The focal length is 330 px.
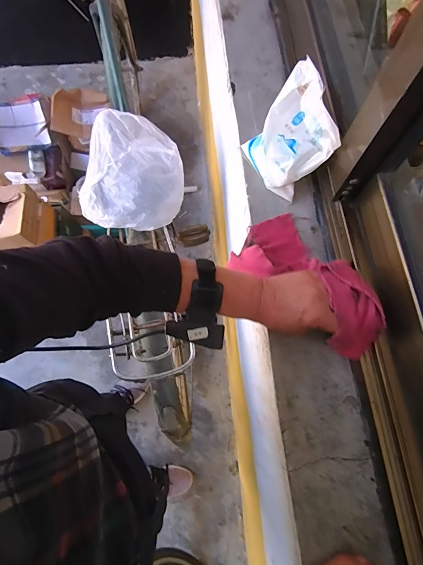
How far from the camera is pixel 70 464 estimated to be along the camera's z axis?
278mm

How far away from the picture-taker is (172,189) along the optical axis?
0.715m

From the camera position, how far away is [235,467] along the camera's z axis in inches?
47.39

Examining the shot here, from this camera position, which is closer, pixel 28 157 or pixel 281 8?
pixel 281 8

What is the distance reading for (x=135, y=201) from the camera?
2.278 feet

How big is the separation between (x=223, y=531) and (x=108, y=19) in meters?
1.664

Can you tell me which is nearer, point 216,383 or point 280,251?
point 280,251

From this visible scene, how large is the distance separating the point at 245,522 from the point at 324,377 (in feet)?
3.414

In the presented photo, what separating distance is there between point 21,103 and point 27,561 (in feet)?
4.907

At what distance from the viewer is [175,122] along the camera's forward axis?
5.201 feet

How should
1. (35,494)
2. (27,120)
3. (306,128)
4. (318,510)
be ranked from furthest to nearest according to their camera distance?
(27,120) → (306,128) → (318,510) → (35,494)

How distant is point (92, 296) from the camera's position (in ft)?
1.001

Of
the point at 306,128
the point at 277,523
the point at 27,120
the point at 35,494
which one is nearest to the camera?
the point at 35,494

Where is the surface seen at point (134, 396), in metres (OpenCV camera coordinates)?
(-0.286, 0.425, 1.256)

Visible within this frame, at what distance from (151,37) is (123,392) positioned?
1.780 metres

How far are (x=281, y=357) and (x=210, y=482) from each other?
977 mm

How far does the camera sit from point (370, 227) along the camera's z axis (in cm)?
44.7

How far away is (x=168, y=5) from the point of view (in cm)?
165.8

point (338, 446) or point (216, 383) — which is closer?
point (338, 446)

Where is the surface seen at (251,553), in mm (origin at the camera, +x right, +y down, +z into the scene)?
(135, 908, 1127)

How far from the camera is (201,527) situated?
3.814 ft

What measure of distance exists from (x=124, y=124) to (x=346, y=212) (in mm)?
515

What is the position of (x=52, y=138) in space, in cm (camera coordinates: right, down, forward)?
(-60.4, -54.8, 126.9)
